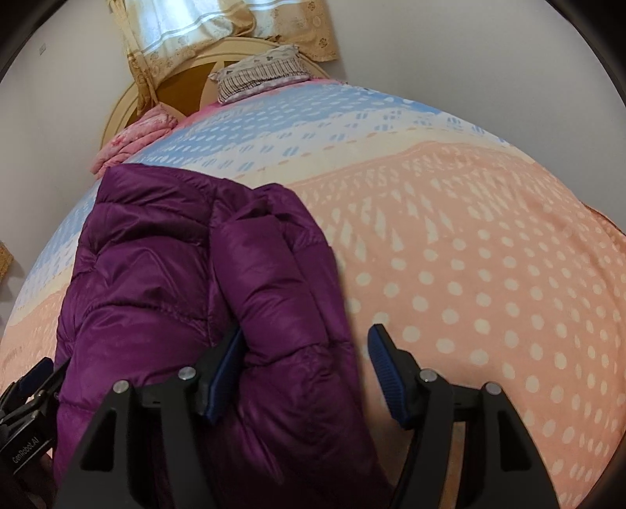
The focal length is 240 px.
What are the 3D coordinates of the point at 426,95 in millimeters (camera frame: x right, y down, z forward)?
(813, -1160, 1157)

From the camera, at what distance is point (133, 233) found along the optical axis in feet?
0.374

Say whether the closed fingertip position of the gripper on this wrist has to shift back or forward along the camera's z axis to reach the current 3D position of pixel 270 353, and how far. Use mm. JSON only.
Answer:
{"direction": "back", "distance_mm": 35}

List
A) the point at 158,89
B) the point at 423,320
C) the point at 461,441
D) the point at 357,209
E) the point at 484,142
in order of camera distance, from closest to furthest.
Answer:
the point at 461,441 < the point at 423,320 < the point at 357,209 < the point at 484,142 < the point at 158,89

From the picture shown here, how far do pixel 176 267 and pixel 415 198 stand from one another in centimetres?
18.1

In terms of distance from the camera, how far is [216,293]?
12.0cm

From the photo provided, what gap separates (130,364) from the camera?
7.5cm

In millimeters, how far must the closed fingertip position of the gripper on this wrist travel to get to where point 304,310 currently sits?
32

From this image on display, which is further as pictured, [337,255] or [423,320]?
[337,255]

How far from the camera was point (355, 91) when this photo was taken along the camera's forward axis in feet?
1.956

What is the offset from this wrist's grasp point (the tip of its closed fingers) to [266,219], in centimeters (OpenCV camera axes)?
(-2.4, -6.5, 0.8)

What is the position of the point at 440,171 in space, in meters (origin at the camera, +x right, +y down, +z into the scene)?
(0.133, -0.095, 0.198)

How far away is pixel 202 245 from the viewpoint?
0.135 metres

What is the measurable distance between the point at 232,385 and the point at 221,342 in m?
0.019

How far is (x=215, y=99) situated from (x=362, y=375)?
1755 mm

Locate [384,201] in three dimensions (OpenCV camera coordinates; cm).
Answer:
(6.4, -5.3, 18.4)

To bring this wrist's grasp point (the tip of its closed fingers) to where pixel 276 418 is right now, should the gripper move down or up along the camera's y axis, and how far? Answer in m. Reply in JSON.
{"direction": "down", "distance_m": 0.021}

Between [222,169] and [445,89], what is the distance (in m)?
1.475

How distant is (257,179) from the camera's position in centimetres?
27.8

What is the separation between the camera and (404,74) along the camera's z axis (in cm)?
122.6

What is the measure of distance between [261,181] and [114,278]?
20.8 centimetres

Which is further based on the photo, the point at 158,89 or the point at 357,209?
the point at 158,89

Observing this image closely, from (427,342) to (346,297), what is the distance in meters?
0.051

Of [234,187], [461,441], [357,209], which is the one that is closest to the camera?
[461,441]

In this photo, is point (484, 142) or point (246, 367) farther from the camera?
point (484, 142)

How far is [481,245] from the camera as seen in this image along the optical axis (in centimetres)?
12.7

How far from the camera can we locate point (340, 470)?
6.5 cm
